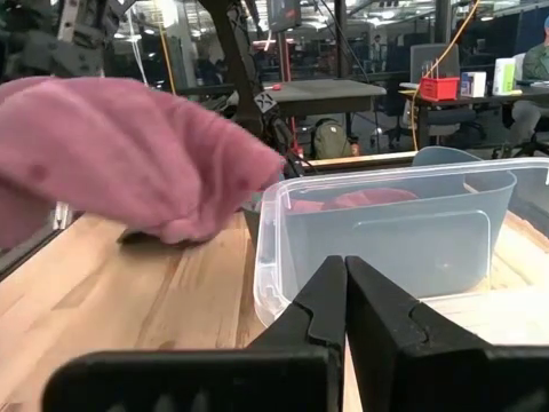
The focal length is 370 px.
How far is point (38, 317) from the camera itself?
42.6 cm

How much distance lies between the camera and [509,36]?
3.161 meters

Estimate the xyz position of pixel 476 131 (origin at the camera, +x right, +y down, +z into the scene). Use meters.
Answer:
(1.837, -0.683, 3.189)

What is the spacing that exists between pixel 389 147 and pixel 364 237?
336.0 cm

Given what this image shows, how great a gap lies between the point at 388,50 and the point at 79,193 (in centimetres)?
373.3

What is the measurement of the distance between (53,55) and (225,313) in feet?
0.926

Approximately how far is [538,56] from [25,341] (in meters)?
3.328

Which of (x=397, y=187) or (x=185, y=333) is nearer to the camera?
(x=397, y=187)

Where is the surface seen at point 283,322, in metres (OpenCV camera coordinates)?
(0.002, 0.021, 0.067)

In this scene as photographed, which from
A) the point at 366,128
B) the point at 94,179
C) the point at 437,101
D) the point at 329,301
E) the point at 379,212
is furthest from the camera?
the point at 366,128

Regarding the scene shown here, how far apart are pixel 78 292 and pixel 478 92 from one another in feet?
8.304

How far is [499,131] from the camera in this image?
311.9 cm

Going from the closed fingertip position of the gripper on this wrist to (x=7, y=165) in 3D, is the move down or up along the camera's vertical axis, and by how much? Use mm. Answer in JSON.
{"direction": "up", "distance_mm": 40}

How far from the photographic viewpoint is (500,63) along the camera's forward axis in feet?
7.270

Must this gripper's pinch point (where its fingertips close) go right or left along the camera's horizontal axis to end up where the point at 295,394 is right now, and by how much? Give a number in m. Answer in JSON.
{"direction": "left", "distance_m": 0.020}

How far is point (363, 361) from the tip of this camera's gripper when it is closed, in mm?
31

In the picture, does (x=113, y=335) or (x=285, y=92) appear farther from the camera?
(x=285, y=92)

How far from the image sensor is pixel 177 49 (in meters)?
3.490

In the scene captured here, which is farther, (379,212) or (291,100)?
(291,100)

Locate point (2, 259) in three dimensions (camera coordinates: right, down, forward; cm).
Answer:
(-38.9, 7.7, 57.2)

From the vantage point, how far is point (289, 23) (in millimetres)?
1150

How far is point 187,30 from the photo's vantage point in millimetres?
3432

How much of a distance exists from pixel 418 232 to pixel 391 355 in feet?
0.888

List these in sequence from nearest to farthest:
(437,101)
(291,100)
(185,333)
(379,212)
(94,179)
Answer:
(94,179) < (379,212) < (185,333) < (291,100) < (437,101)

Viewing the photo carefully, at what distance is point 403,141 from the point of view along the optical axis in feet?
11.128

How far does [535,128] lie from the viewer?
107.78 inches

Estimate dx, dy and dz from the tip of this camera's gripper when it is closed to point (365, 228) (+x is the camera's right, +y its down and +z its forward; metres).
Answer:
(0.054, 0.000, 0.193)
